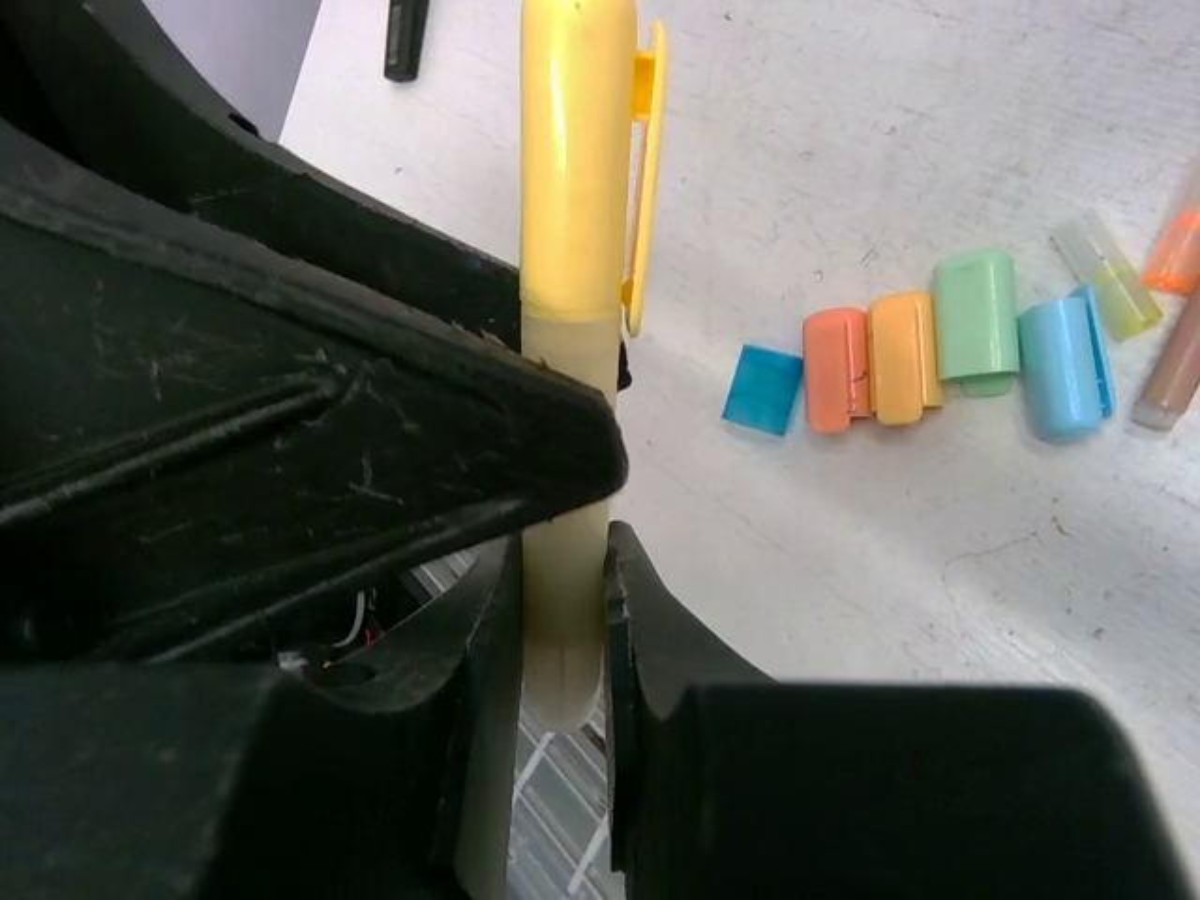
How wide is the orange pen cap at (x=835, y=332) where the fingers would close on it? I need it in inches. Leave out the unit.
0.8

Measure how far the yellow cap at (x=906, y=385) and the orange pen cap at (x=835, y=332) are from each other. I need it in inches. Leave out the unit.
1.2

How far off is the yellow cap at (x=906, y=385) from whoever took this picture? I need it in inches. Leave out the unit.
9.5

Before I go further, how long is the yellow cap at (x=906, y=385)? I need it in inches. Leave out the unit.
1.7

